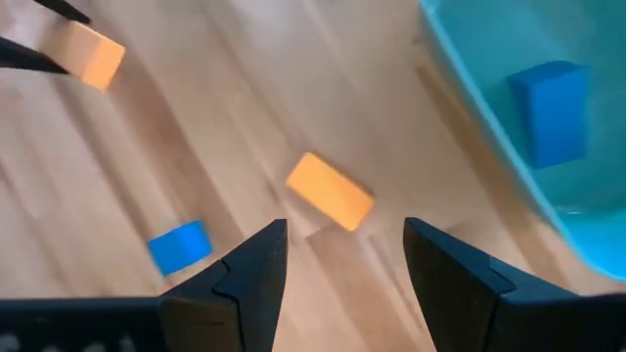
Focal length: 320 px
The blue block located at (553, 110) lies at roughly 0.195 m from the camera.
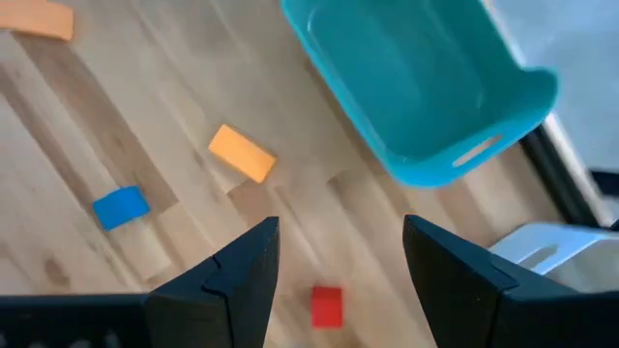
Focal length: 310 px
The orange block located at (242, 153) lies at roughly 0.301 m from the camera.
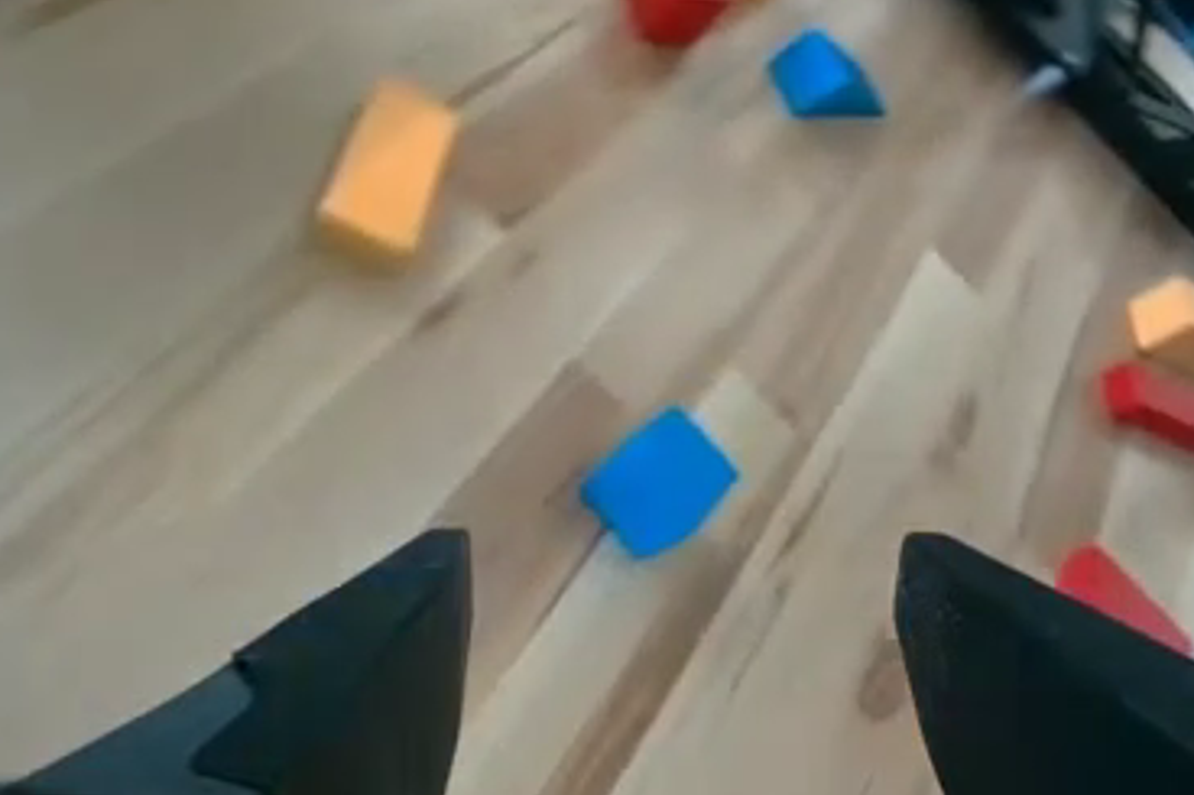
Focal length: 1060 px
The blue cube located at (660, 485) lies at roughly 0.314 m from the camera.
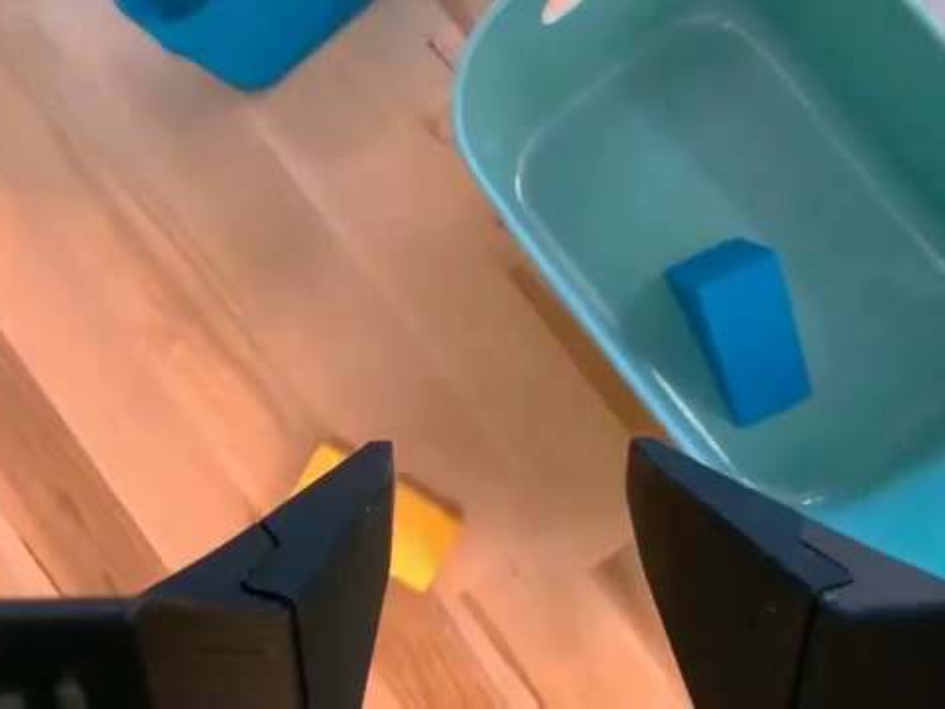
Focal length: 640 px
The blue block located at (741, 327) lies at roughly 0.225 m from the camera.
